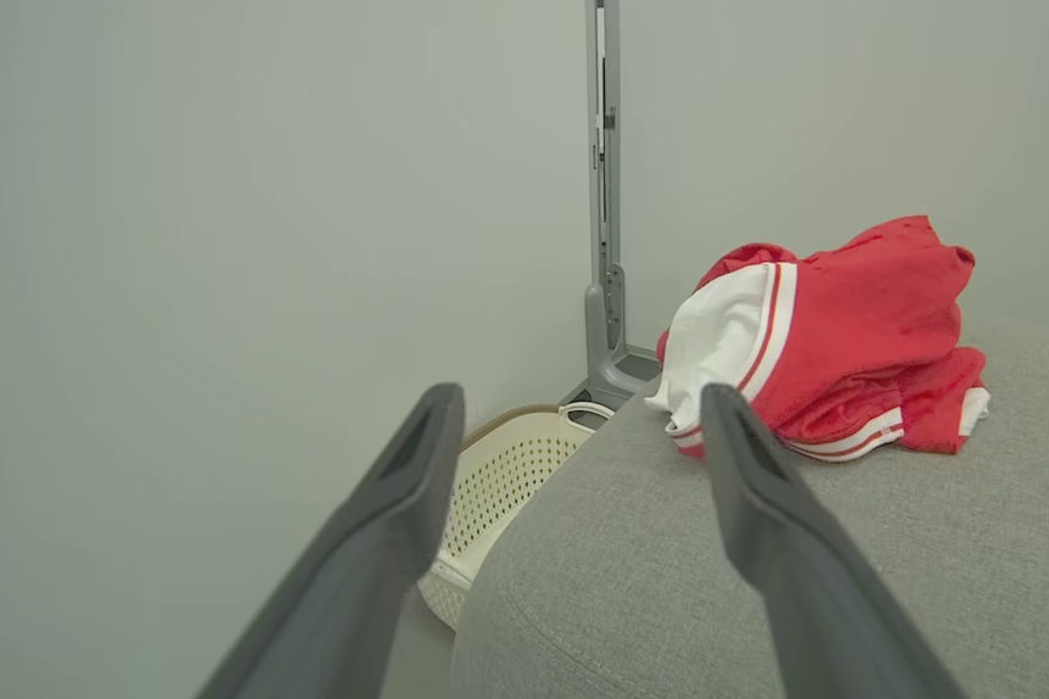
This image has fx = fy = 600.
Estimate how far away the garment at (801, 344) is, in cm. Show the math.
Real size ~ 18.5 cm
Endpoints: (660, 355), (960, 332)
Size in the image = sqrt((960 - 660)**2 + (355 - 332)**2) = 301 px
Depth = focal length * real size / size in the image = 600 * 18.5 / 301 = 36.9 cm
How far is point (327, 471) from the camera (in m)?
0.60
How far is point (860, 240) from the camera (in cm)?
42.0
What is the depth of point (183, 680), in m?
0.52
